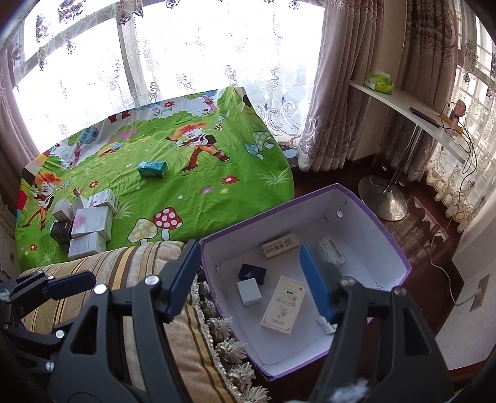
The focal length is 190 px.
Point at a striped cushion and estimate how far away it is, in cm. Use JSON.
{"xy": [124, 273], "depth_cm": 17.8}
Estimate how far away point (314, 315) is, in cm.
28.9
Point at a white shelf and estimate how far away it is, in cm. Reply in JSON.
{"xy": [403, 102], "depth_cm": 62.6}
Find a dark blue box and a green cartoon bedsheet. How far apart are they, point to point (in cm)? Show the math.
Dark blue box: pixel (253, 273), depth ~ 33.9 cm
Green cartoon bedsheet: pixel (201, 186), depth ~ 38.6 cm
Gap across the image ~ 19.6 cm
Depth gap = 38.6 - 33.9 = 4.7 cm
Distance = sqrt(gap across the image**2 + depth gap**2) = sqrt(19.6**2 + 4.7**2) = 20.2 cm
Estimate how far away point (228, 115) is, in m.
0.56
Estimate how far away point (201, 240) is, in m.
0.29
